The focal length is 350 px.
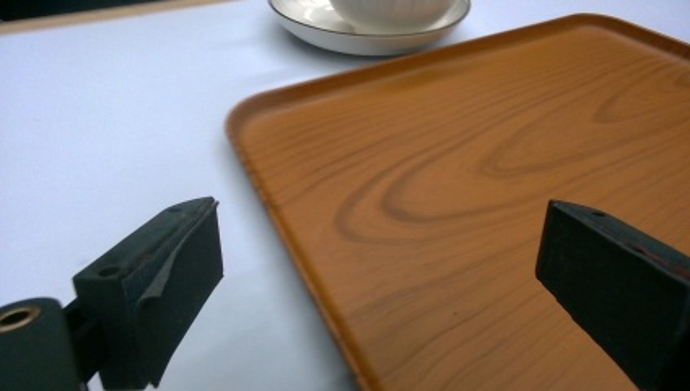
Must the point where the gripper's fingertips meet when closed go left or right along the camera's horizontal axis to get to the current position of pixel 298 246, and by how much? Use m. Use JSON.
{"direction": "left", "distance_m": 0.031}

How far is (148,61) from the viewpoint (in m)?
0.283

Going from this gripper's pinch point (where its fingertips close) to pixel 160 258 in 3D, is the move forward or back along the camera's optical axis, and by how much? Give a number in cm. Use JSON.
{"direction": "back", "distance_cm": 4.7}

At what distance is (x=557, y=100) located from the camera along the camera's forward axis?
0.844 ft

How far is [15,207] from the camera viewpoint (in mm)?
175

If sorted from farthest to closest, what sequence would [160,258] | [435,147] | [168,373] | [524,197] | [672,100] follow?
[672,100], [435,147], [524,197], [168,373], [160,258]

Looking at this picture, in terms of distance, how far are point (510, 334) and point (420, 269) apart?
43mm

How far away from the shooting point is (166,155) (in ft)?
0.675

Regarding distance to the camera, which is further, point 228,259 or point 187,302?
point 228,259

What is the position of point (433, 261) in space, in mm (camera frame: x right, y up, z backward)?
(40, -30, -161)

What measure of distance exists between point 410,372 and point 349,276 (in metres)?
0.045

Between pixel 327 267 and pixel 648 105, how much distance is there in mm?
268

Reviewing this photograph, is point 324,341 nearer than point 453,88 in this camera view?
Yes

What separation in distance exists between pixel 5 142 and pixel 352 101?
0.212 m

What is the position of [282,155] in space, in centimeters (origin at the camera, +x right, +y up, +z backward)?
(-3.7, 2.4, -20.7)

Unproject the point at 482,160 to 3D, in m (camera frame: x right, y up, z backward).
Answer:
(0.082, 0.021, -0.210)

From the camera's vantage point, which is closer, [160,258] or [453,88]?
[160,258]

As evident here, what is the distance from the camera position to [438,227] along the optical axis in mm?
175

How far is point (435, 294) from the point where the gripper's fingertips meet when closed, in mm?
58

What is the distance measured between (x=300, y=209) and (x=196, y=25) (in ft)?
0.858

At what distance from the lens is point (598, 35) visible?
13.30 inches

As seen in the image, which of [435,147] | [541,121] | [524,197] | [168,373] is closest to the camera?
[168,373]

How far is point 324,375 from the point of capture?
12.8 centimetres

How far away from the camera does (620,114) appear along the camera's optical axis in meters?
0.247

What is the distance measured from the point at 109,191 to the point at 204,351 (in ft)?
0.350

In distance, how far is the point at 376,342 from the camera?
0.443ft

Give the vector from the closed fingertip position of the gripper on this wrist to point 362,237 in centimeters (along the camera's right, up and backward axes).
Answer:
(-0.2, -1.2, -5.6)
